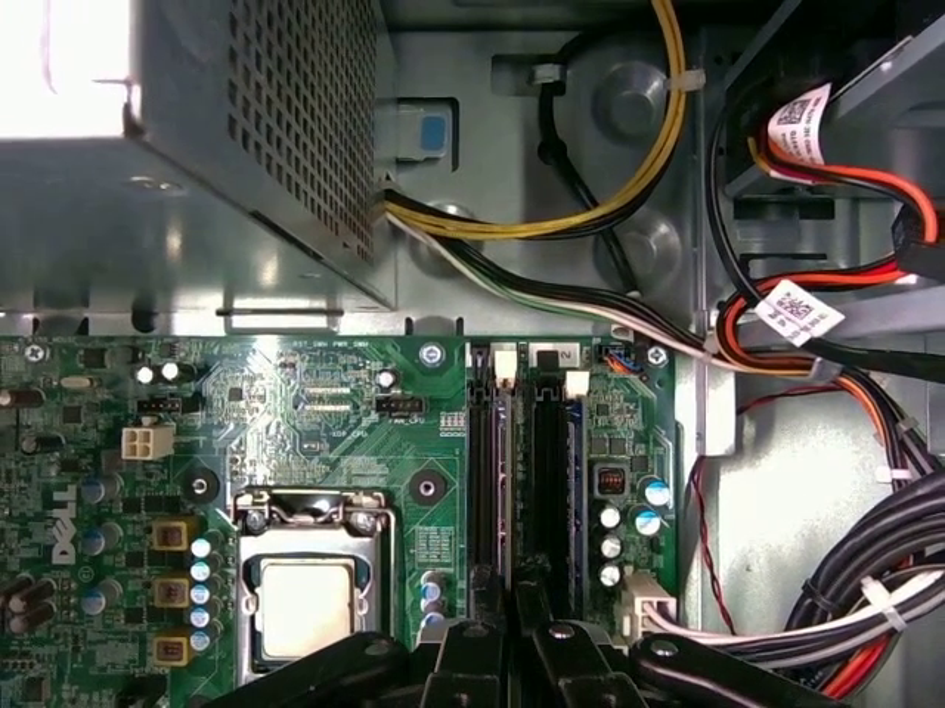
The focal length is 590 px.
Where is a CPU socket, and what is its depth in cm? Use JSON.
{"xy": [316, 583], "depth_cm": 18.4}
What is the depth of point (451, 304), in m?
0.199
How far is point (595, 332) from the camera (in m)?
0.192
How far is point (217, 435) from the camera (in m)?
0.192
